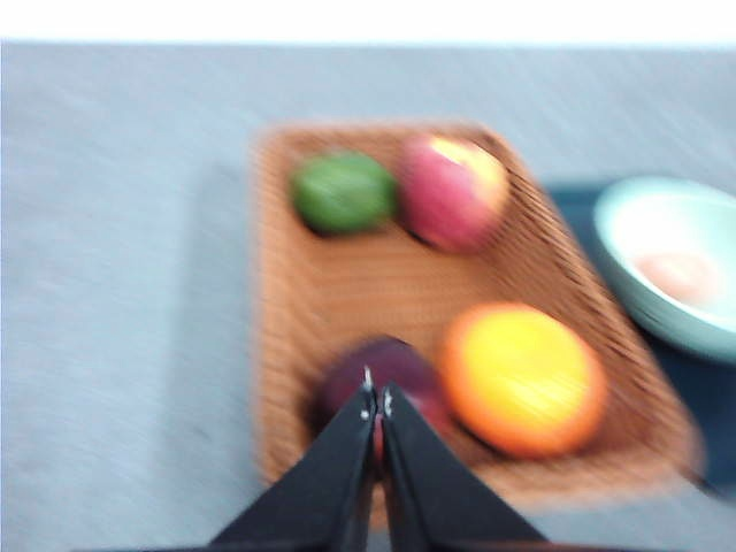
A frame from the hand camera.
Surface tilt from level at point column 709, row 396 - 2 degrees
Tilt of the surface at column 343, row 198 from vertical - 37 degrees
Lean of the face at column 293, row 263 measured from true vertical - 24 degrees
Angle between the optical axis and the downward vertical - 45 degrees
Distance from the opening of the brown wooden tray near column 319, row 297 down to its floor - 5.6 centimetres
